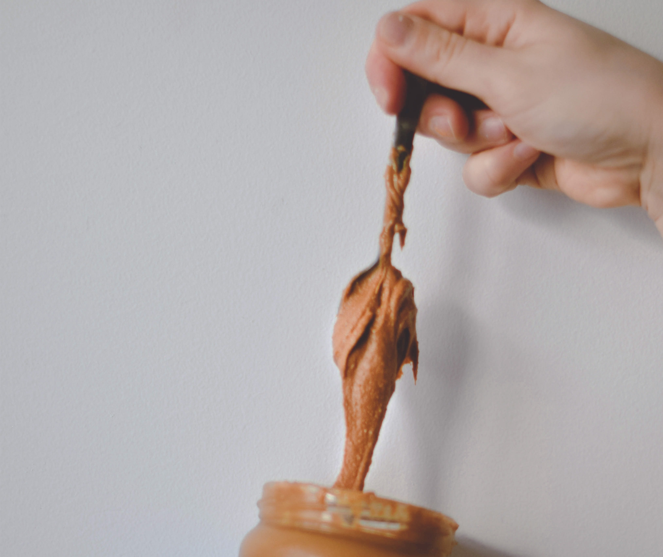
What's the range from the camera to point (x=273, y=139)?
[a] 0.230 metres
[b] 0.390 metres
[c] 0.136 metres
[b] 0.390 metres
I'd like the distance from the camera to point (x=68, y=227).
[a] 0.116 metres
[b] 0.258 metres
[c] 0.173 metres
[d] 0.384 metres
[d] 0.384 metres
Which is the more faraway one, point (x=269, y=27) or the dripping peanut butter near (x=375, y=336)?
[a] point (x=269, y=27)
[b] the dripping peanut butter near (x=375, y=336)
[a] point (x=269, y=27)
